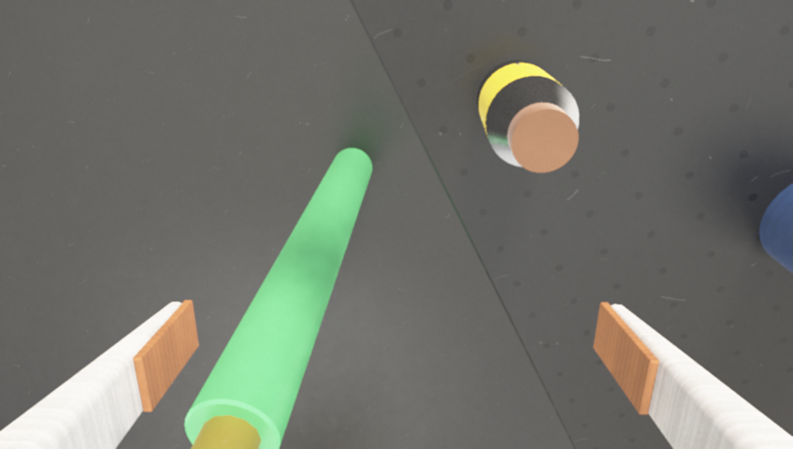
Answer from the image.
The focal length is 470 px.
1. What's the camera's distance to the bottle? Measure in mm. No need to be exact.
213 mm.
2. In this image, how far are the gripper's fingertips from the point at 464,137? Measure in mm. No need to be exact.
211 mm.
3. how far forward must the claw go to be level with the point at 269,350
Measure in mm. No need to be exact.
304 mm.
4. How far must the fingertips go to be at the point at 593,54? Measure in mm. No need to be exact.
238 mm.
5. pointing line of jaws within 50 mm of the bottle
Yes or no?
No.
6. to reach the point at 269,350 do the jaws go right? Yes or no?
No.
